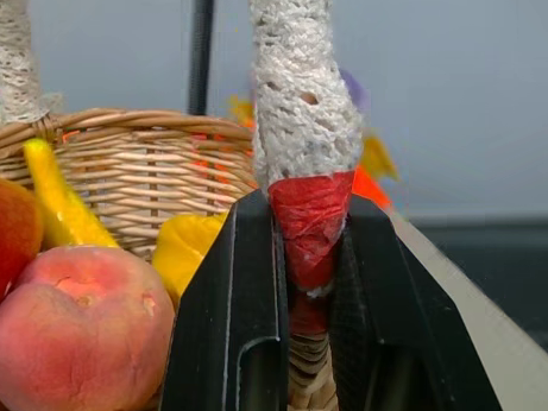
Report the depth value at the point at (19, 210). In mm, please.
The point at (19, 210) sits about 172 mm away.
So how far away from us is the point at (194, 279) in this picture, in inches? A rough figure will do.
That's 3 in.
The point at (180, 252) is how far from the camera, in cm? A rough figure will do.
Close to 21 cm.
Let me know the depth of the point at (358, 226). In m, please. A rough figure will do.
The point at (358, 226) sits about 0.08 m away.
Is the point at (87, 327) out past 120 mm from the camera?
yes
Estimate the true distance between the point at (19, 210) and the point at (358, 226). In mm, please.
145 mm or so.
